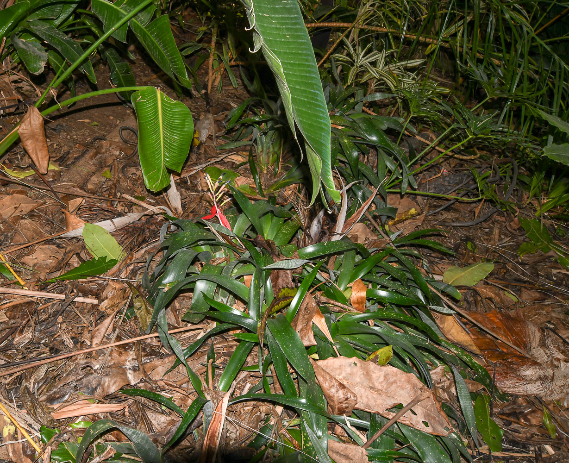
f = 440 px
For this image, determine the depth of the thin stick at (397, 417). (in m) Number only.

0.816

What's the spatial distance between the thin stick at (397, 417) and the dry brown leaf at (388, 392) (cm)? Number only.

5.6

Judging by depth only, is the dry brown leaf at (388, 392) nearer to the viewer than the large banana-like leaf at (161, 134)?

yes

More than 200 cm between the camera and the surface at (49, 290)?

no

